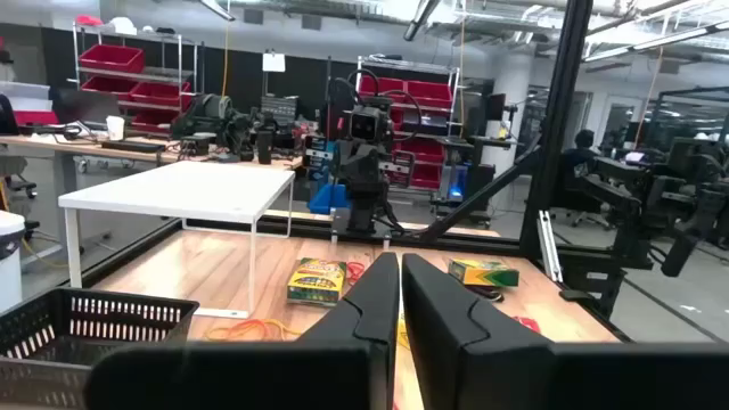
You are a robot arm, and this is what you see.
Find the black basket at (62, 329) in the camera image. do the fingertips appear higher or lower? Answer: The fingertips are higher in the camera image.
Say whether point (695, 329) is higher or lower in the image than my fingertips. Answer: Point (695, 329) is lower in the image.
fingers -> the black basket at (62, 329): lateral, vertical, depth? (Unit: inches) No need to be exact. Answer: 13 inches to the left, 8 inches down and 9 inches forward to get there.
